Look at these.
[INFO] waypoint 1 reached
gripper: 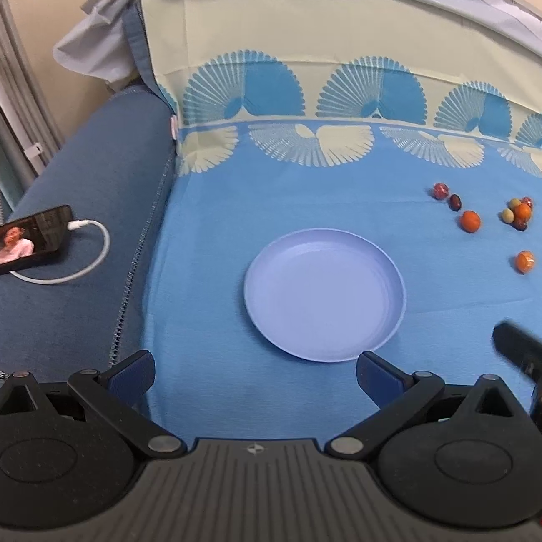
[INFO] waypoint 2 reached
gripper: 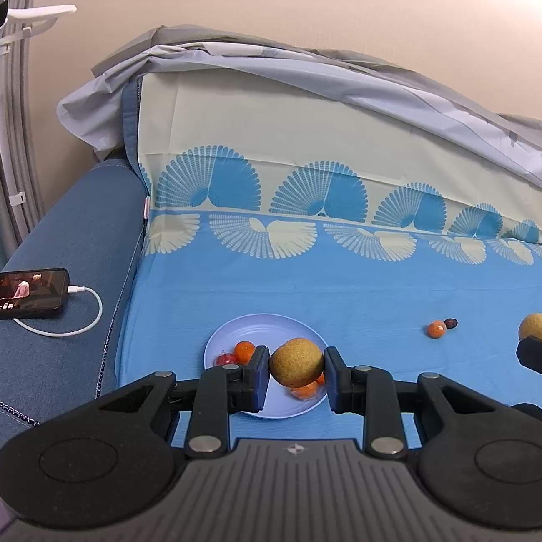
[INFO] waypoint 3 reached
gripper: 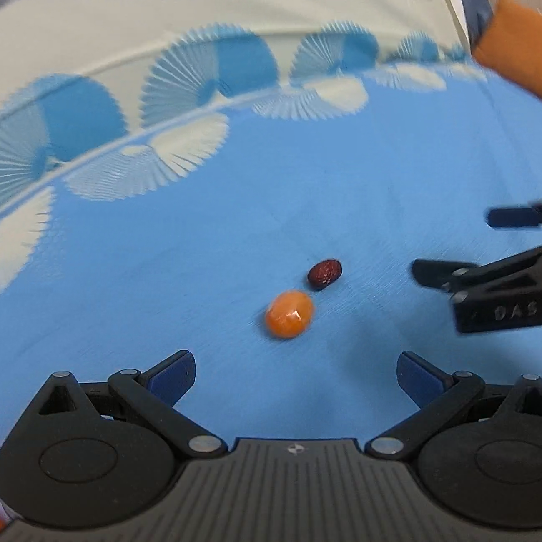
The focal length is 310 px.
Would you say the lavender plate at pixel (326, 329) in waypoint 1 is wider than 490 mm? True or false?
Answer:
false
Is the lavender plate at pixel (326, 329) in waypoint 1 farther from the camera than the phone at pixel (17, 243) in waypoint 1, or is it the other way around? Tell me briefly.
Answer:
The more distant is the lavender plate.
